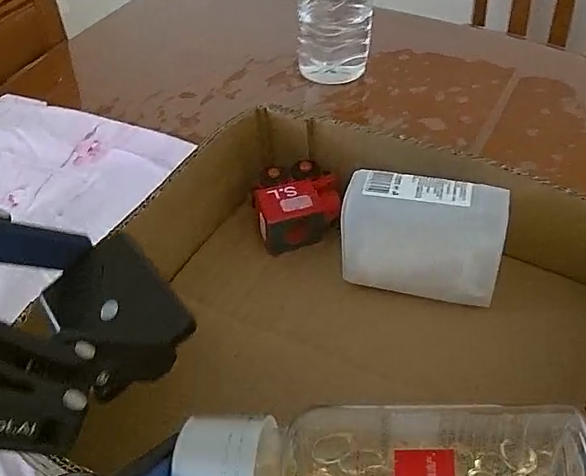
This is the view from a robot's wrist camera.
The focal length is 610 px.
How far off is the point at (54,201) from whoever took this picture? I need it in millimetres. 439 millimetres
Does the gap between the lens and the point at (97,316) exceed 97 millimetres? yes
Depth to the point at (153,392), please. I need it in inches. 12.1 inches
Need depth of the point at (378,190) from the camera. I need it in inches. 12.1 inches
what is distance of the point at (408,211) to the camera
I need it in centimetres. 30.1 centimetres
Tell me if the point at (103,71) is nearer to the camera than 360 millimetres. no
